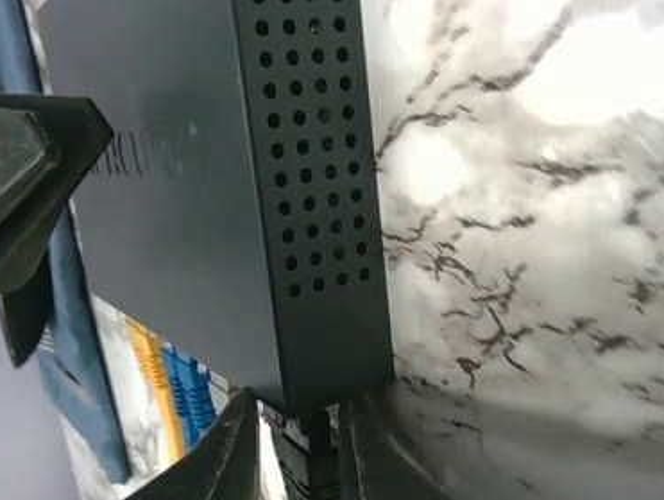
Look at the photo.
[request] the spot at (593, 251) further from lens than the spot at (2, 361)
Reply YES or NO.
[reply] NO.
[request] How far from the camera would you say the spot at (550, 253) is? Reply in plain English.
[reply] The spot at (550, 253) has a depth from the camera of 3.9 inches.
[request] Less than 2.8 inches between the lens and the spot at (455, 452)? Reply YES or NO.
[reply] NO.
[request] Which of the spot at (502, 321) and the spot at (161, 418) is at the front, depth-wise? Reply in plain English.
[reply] Looking at the spot at (502, 321) and the spot at (161, 418), the camera sits closer to the spot at (502, 321).
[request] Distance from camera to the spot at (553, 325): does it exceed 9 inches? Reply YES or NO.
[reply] NO.
